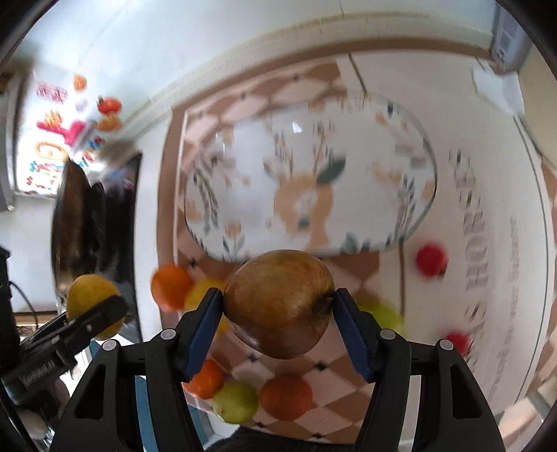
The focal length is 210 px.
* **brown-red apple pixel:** (280, 306)
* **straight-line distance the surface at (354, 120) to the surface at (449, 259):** 0.172 m
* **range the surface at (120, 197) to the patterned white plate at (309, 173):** 0.422 m
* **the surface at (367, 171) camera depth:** 0.190 m
